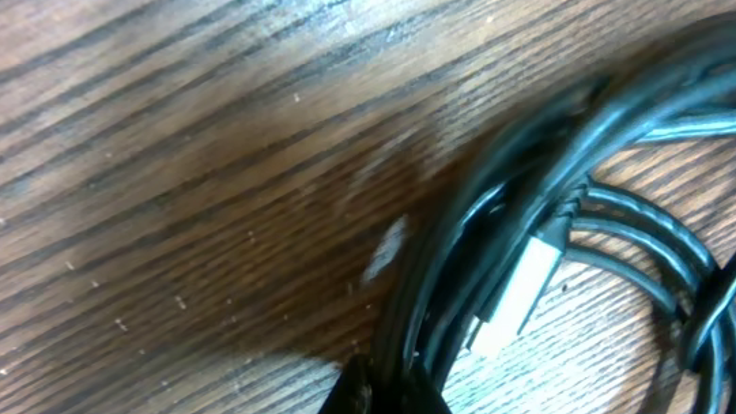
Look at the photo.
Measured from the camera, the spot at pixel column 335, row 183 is 92mm away.
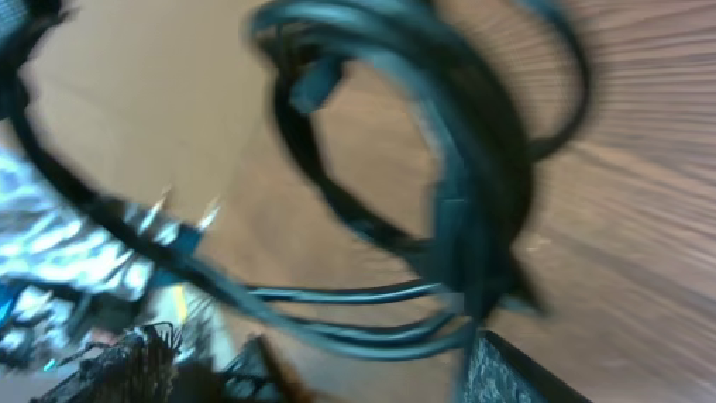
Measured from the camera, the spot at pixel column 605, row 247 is 330mm away.
